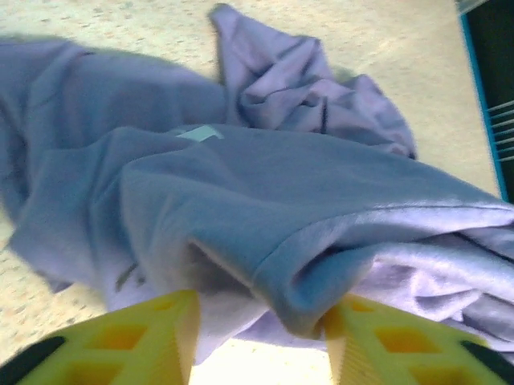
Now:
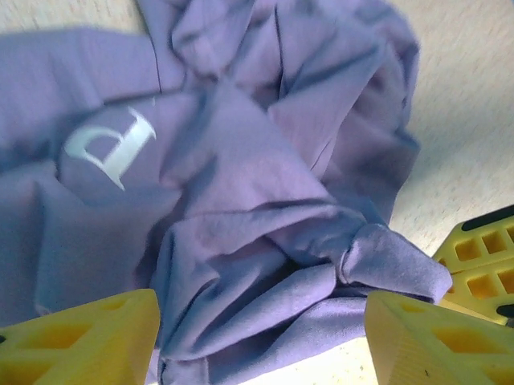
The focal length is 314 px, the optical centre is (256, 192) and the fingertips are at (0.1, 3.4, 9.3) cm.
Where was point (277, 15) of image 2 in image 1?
[326, 105]
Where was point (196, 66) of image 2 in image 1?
[254, 122]
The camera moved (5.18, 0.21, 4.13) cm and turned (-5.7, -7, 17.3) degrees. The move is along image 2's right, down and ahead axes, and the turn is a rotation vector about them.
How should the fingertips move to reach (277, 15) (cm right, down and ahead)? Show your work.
Match in image 1: (326, 105)
Lens distortion: small
Without the rotation = (326, 105) rotated by (5.7, 7, -17.3) degrees = (334, 43)
Shift in x = 334 - 277 = 57 px
Pixels from centre = 334 - 256 = 78 px
Depth = (focal length * move right - pixels from centre * move ahead) / shift = (314 * 5.18 - 78 * 4.13) / 57 = (1626.52 - 322.14) / 57 = 1304.38 / 57 = 22.9 cm
Right of the camera = (x - centre x) * depth / focal length = (277 - 256) * 22.9 / 314 = 1.5 cm
Down from the camera = (y - centre y) * depth / focal length = (15 - 192) * 22.9 / 314 = -12.9 cm
Offset = (right, down, depth) - fingertips = (1.5, -12.9, 22.9) - (0.1, 3.4, 9.3) = (1.4, -16.3, 13.6) cm
Between the fingers? no
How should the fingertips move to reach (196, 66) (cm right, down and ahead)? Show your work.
Match in image 1: (254, 122)
Lens distortion: small
Without the rotation = (254, 122) rotated by (5.7, 7, -17.3) degrees = (266, 87)
Shift in x = 266 - 196 = 70 px
Pixels from centre = 266 - 256 = 10 px
Depth = (focal length * move right - pixels from centre * move ahead) / shift = (314 * 5.18 - 10 * 4.13) / 70 = (1626.52 - 41.3) / 70 = 1585.22 / 70 = 22.6 cm
Right of the camera = (x - centre x) * depth / focal length = (196 - 256) * 22.6 / 314 = -4.3 cm
Down from the camera = (y - centre y) * depth / focal length = (66 - 192) * 22.6 / 314 = -9.1 cm
Offset = (right, down, depth) - fingertips = (-4.3, -9.1, 22.6) - (0.1, 3.4, 9.3) = (-4.4, -12.5, 13.3) cm
Between the fingers? no
